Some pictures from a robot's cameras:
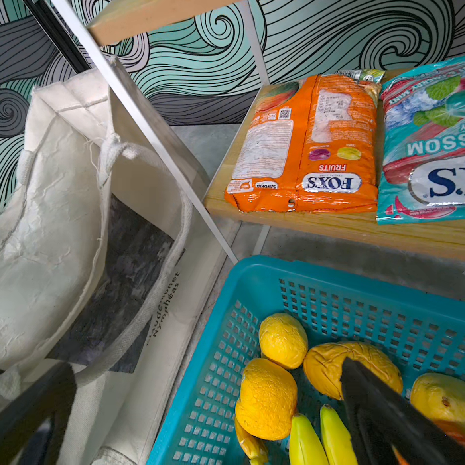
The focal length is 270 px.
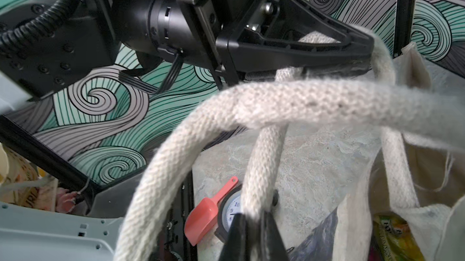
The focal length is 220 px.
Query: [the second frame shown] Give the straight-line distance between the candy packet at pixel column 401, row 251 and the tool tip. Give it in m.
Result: 0.297 m
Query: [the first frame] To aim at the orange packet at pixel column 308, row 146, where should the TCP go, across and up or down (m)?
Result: Right: 0.097 m, up: 0.035 m
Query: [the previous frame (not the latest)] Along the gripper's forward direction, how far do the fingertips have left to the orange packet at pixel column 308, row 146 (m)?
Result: 0.183 m
